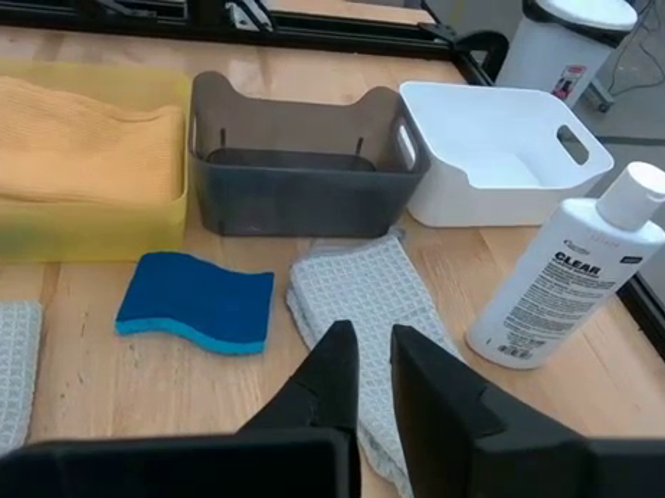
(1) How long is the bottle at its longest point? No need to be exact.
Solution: Somewhere around 18 cm.
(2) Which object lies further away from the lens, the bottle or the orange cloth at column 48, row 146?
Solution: The orange cloth is farther.
